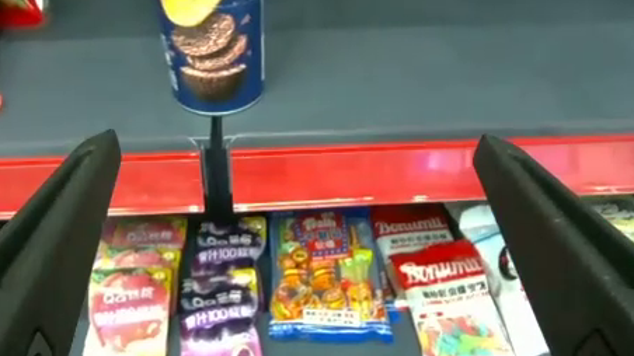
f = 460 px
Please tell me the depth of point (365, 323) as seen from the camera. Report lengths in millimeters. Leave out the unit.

620

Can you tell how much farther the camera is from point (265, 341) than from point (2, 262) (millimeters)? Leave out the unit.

530

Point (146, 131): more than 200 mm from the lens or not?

yes

